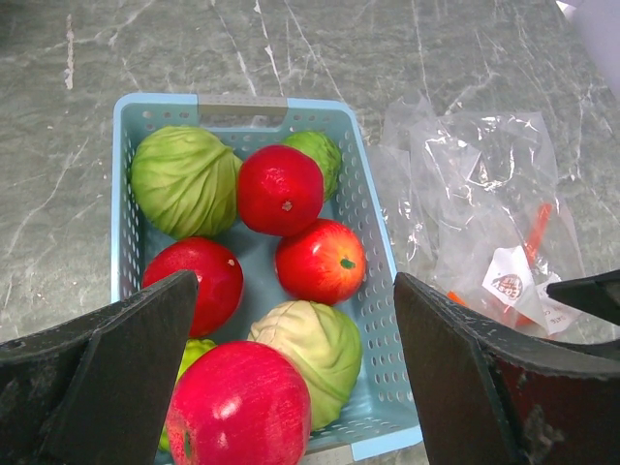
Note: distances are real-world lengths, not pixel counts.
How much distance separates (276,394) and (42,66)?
410 mm

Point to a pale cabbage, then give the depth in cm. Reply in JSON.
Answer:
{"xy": [315, 343], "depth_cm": 25.9}

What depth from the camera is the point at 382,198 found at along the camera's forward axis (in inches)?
17.09

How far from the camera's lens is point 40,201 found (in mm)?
335

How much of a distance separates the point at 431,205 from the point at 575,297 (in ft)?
0.588

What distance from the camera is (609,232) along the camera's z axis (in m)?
0.516

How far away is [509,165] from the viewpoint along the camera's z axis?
513 millimetres

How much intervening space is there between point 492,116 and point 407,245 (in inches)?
10.62

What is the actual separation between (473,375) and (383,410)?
0.269 m

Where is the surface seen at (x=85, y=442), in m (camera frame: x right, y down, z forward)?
(-0.046, 0.043, 0.077)

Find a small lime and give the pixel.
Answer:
(320,156)

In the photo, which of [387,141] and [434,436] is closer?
[434,436]

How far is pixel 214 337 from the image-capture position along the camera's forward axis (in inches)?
12.97

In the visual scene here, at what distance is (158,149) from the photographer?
11.37 inches

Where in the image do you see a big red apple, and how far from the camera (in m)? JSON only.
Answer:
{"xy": [237, 408], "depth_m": 0.185}

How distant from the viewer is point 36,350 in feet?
0.228

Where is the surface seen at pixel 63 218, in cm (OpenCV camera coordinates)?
(-21.9, -1.5, 33.5)

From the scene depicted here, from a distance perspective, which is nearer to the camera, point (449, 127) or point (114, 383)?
point (114, 383)

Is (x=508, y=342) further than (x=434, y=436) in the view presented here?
No

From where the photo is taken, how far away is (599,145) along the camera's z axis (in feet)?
1.918
